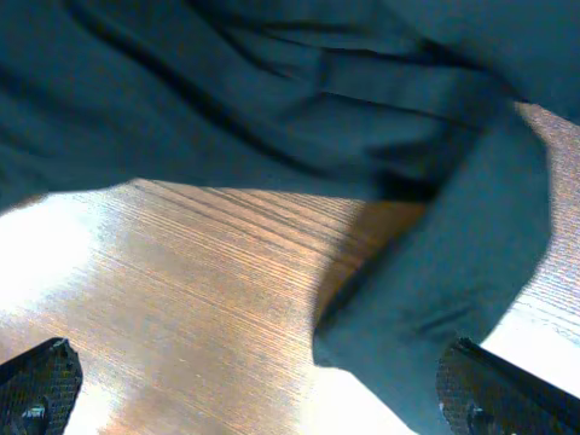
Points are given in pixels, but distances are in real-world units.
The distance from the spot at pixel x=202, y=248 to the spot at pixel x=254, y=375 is 114 millimeters.
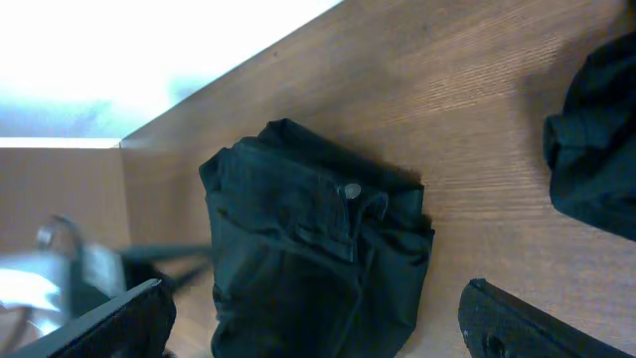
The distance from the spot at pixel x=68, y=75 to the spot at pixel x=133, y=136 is 432 millimeters.
